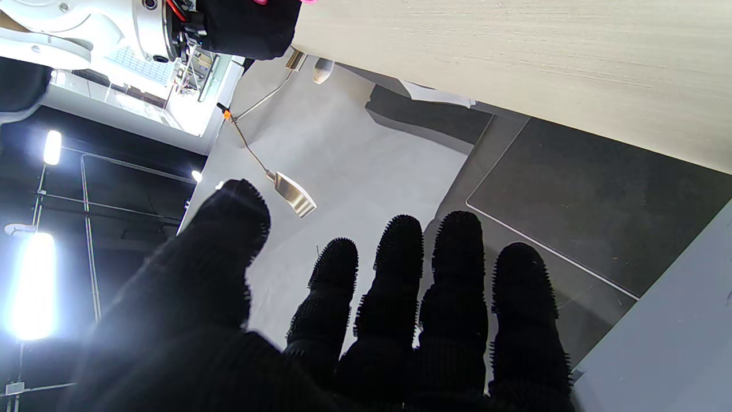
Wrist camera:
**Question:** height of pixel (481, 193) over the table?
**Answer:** 11.7 cm

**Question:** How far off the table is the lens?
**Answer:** 14.7 cm

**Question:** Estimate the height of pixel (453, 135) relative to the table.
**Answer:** 4.4 cm

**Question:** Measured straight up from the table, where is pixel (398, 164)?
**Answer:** 14.2 cm

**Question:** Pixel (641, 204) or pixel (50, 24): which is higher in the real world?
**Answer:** pixel (50, 24)

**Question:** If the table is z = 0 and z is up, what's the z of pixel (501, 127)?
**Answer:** 0.0 cm

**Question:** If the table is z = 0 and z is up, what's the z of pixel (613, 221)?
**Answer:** 7.4 cm

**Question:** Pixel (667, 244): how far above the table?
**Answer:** 7.2 cm

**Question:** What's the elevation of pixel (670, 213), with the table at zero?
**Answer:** 3.7 cm

